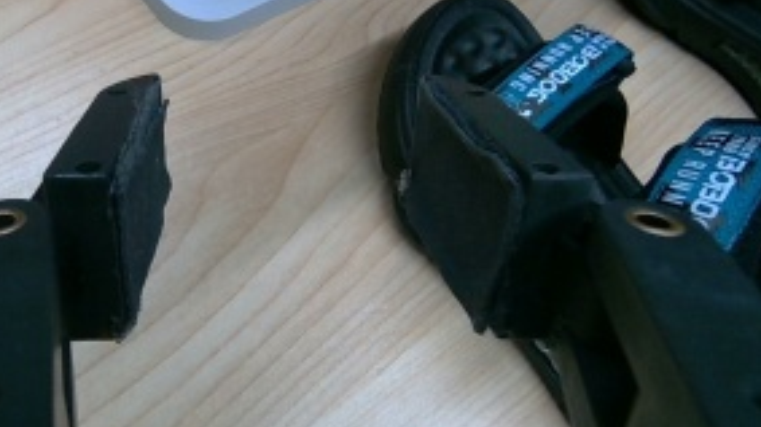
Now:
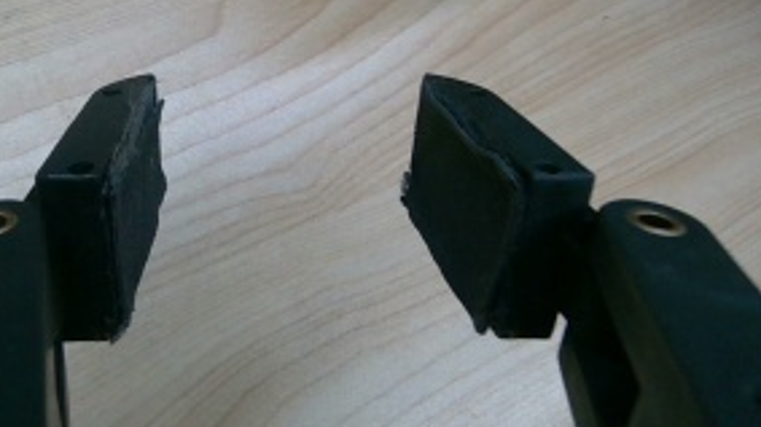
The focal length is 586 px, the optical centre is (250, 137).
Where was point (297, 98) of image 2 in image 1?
[148, 369]
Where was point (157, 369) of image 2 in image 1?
out of view
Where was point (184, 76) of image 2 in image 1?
hidden
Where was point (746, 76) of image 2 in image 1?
hidden
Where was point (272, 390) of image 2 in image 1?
out of view
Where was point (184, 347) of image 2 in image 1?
out of view
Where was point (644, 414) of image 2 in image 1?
on the gripper
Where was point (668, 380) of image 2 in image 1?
on the gripper
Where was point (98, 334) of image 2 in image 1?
on the gripper
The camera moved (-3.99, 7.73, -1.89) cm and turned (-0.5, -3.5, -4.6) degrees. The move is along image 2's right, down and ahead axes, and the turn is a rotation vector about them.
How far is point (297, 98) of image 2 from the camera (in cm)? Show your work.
Match in image 1: (148, 369)
Lens distortion: small
With the camera's turn undone = (148, 369) rotated by (0.5, 3.5, 4.6) degrees = (167, 354)
Shift in y = 354 − 98 = 256 px
Pixels from centre = 354 − 137 = 217 px
Depth = (focal length × move down − pixels from centre × move ahead) ÷ shift = (586 × 7.73 − 217 × (-1.89)) ÷ 256 = (4529.78 − (-410.13)) ÷ 256 = 4939.91 ÷ 256 = 19.3 cm
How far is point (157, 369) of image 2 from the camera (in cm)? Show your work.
Match in image 1: out of view, so can't triangulate
Estimated depth ≈ 14.8 cm
